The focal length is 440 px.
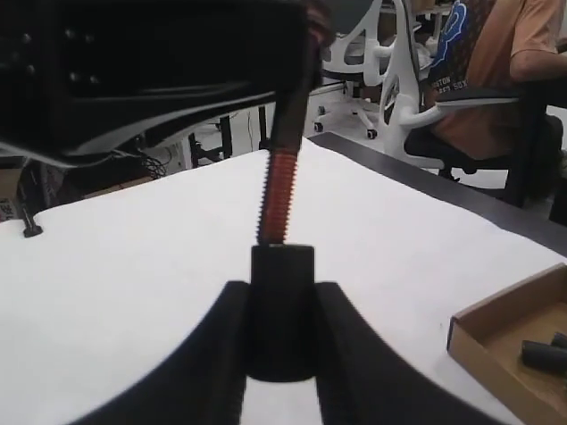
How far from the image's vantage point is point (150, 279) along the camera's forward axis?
50.0cm

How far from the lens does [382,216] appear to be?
60.3 centimetres

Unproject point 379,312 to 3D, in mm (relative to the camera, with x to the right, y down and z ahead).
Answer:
(96, 99, 442)

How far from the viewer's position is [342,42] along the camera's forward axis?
9.232ft

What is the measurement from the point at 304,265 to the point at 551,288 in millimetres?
415

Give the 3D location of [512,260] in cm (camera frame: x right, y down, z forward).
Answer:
(26.3, 5.5, 50.9)

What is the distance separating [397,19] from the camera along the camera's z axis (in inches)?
58.21

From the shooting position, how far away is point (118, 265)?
0.52 m

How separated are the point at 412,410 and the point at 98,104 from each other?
10.4 centimetres

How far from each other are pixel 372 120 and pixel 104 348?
116.41 inches

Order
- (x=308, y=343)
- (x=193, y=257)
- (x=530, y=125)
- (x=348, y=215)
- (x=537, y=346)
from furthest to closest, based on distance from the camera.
(x=530, y=125)
(x=348, y=215)
(x=193, y=257)
(x=537, y=346)
(x=308, y=343)

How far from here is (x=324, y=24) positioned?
0.429ft

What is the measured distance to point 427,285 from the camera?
1.564ft

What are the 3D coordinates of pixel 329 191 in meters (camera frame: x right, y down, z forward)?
(0.071, -0.032, 0.670)

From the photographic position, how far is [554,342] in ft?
1.26

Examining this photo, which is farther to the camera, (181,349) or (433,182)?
(433,182)

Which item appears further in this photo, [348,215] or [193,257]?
[348,215]

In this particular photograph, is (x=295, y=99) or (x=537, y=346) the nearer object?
(x=295, y=99)

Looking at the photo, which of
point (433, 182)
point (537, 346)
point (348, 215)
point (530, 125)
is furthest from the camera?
point (530, 125)

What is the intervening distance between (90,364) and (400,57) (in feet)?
4.84

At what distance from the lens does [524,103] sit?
1.31 metres

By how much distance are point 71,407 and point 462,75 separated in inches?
59.27

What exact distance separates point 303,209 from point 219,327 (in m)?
0.54
